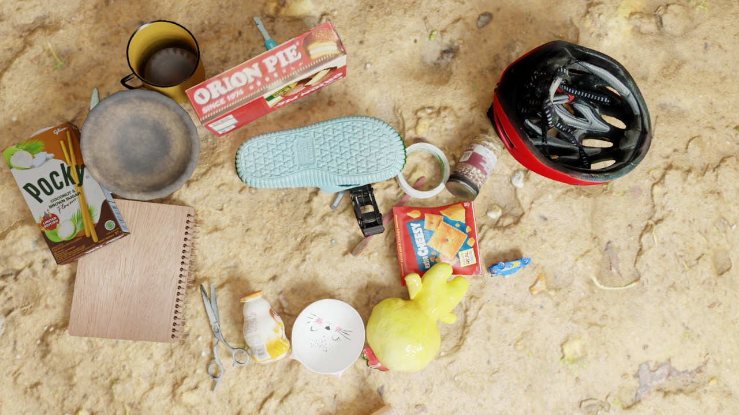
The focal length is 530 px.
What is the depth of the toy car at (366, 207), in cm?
86.7
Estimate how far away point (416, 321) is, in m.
0.800
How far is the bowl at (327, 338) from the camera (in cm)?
84.1
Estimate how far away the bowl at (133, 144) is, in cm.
79.6
